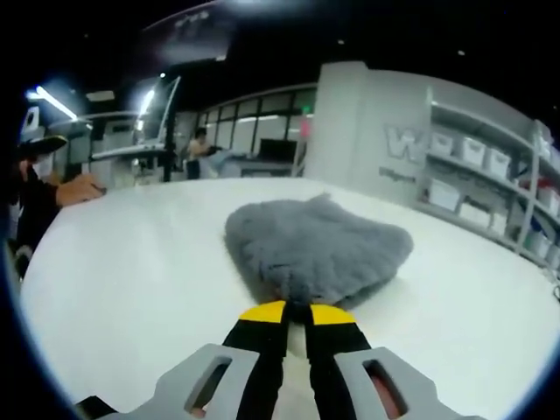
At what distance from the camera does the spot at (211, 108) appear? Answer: 181.8 inches
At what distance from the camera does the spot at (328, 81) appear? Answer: 88.0 inches
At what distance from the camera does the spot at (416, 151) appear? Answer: 75.8 inches
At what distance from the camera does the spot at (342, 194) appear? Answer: 30.9 inches
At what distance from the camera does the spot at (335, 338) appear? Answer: 2.7 inches
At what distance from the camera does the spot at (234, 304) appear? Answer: 5.7 inches
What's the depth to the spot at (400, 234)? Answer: 7.7 inches
